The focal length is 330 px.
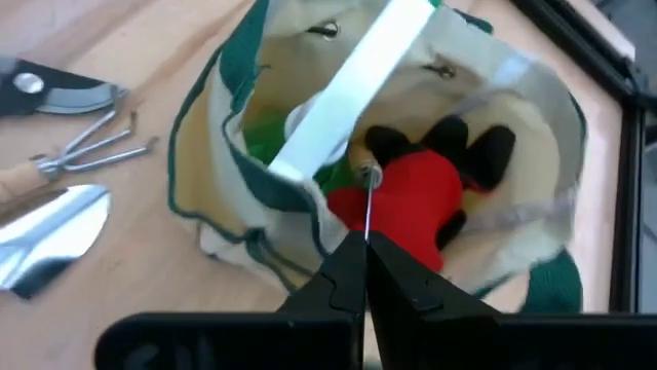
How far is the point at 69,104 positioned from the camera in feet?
0.661

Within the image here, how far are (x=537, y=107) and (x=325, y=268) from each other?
0.167 metres

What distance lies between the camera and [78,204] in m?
0.195

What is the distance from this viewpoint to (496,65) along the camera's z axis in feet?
0.593

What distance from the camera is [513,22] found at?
456mm

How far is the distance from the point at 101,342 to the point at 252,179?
3.12 inches

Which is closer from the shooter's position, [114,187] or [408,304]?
[408,304]

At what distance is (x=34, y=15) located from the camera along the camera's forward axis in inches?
8.48

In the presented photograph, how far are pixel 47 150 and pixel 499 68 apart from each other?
0.266 meters

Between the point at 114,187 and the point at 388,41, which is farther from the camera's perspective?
the point at 114,187

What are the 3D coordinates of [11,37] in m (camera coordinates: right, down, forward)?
(-0.199, -0.094, 0.206)

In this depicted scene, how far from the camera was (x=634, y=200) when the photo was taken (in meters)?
0.412

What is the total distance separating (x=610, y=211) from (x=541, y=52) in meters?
0.230

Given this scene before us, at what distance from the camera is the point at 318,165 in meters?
0.108

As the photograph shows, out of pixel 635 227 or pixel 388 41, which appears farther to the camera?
pixel 635 227

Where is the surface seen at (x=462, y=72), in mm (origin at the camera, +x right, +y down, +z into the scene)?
(73, -64, 184)

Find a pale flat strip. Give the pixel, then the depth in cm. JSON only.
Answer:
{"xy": [353, 87], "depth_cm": 11.1}

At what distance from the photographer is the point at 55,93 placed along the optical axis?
198 millimetres
